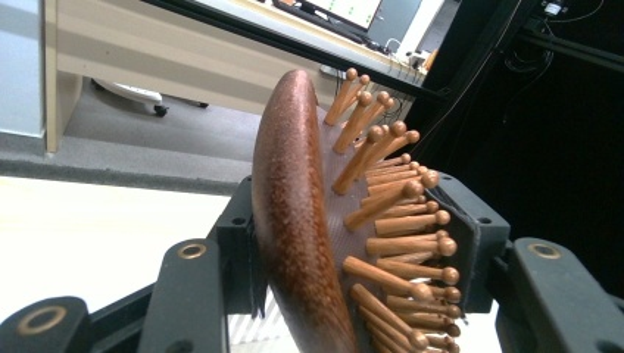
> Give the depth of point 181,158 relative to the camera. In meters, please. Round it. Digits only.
1.46
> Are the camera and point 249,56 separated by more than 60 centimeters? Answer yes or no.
Yes.
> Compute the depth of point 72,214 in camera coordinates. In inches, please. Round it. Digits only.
11
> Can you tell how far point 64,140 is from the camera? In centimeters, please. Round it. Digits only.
124
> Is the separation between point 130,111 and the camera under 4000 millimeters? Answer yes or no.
Yes.
